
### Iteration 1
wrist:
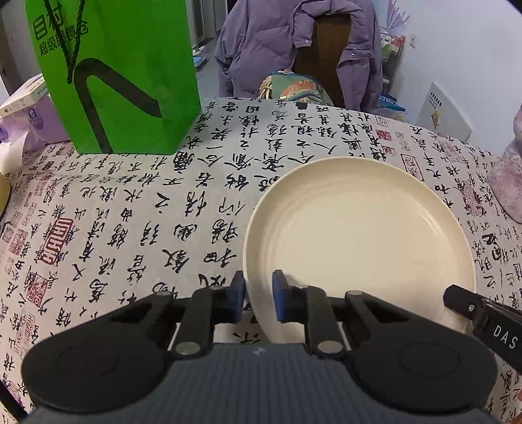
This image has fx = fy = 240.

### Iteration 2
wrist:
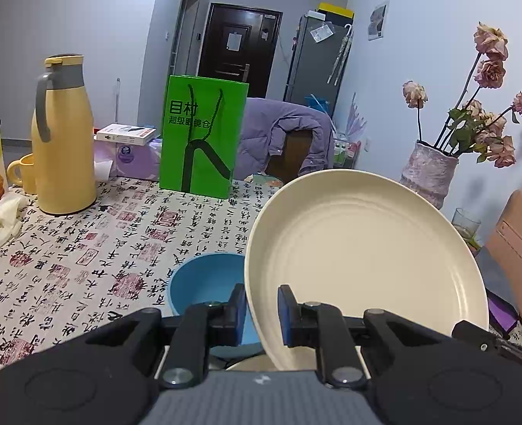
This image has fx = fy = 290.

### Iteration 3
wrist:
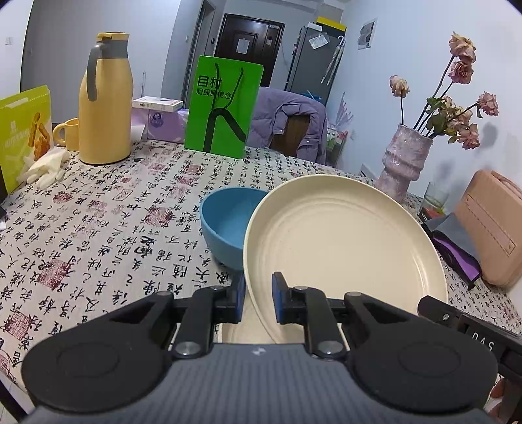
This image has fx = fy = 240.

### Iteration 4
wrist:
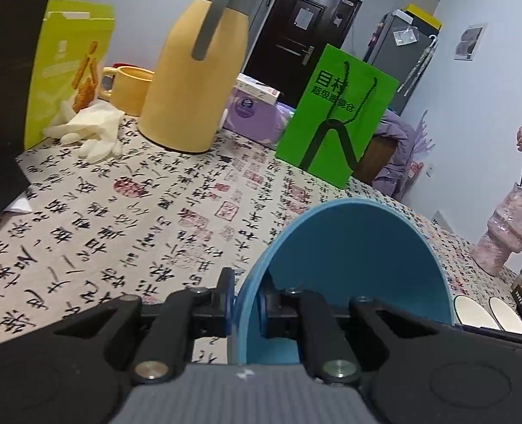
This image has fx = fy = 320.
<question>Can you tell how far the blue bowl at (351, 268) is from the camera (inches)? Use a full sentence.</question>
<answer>Looking through the camera, the blue bowl at (351, 268) is about 7.9 in away.</answer>
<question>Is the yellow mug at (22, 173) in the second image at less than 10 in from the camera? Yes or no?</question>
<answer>No</answer>
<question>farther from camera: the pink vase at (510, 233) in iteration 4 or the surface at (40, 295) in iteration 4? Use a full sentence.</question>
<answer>As for the pink vase at (510, 233) in iteration 4 and the surface at (40, 295) in iteration 4, the farther away is the pink vase at (510, 233) in iteration 4.</answer>
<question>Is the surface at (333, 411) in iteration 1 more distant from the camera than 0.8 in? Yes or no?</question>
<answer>Yes</answer>
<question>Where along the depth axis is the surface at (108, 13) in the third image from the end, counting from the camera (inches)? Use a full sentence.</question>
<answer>The camera's distance to the surface at (108, 13) in the third image from the end comes out to 84.1 in.</answer>
